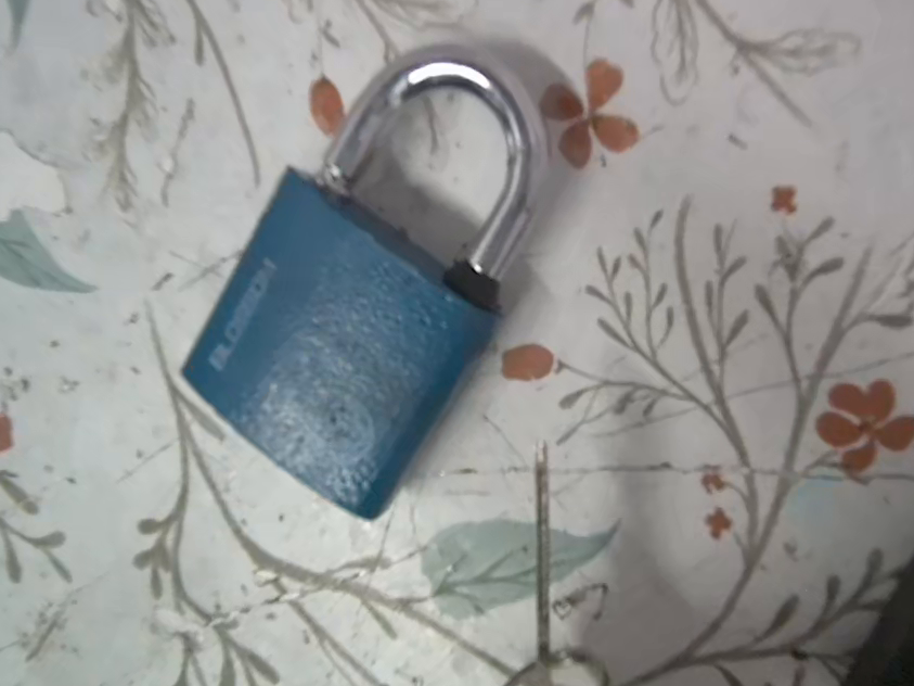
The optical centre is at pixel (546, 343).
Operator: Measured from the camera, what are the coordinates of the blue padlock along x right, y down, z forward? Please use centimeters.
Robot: (-3.0, 0.2, 10.3)
